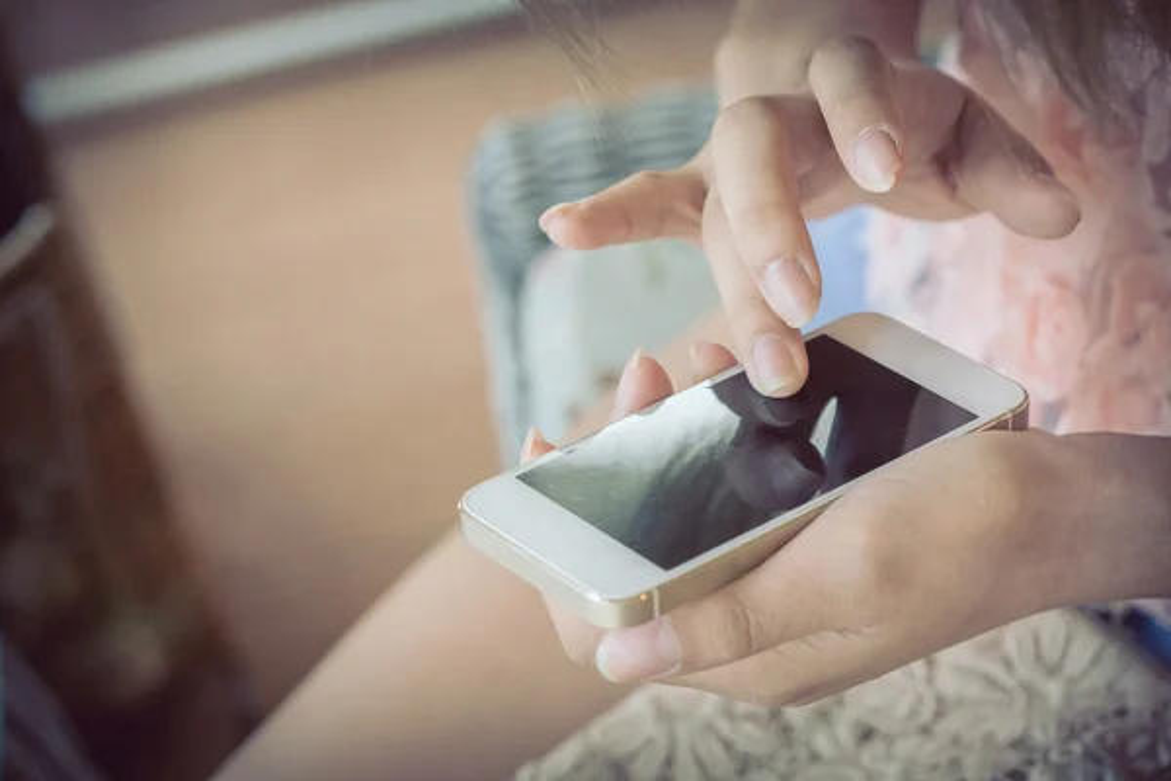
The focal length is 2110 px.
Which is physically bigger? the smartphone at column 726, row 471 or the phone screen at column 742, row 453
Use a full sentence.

Between the smartphone at column 726, row 471 and the phone screen at column 742, row 453, the physically larger object is the smartphone.

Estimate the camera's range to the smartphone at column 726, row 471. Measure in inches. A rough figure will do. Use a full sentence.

The scene depth at the smartphone at column 726, row 471 is 19 inches.

